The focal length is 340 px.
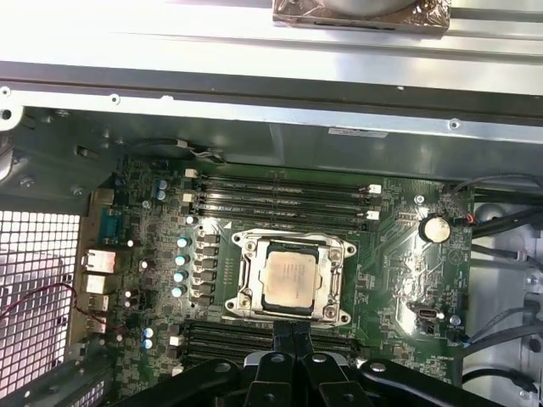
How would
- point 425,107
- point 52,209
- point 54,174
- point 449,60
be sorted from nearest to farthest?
point 425,107, point 54,174, point 52,209, point 449,60

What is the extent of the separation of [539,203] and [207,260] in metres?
0.281

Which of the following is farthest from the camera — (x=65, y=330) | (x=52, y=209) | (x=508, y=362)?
(x=508, y=362)

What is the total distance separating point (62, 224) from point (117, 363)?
132mm

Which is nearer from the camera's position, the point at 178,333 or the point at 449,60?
the point at 178,333

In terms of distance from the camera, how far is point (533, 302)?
27.5 cm

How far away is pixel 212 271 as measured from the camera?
0.278 metres

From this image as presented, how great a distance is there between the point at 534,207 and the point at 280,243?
0.706 feet

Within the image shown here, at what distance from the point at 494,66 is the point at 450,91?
0.213m

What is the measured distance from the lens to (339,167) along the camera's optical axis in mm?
259

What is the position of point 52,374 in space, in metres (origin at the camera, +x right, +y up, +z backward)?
(-0.156, -0.120, -0.239)

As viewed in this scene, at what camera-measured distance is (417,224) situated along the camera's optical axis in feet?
0.900

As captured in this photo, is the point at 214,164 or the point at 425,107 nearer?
the point at 425,107

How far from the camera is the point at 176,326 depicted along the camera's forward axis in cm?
26.6

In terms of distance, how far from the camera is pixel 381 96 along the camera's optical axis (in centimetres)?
13.2

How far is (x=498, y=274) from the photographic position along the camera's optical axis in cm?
28.1

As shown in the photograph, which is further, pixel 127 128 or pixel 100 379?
pixel 100 379

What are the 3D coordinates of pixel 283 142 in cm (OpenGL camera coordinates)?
(0.9, 4.1, -21.0)

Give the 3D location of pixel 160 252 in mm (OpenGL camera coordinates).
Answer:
(-93, -39, -288)

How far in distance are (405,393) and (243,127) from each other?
0.501ft

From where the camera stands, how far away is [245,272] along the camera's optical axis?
10.94 inches

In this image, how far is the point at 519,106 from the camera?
12.8cm

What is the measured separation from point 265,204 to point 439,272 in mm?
152
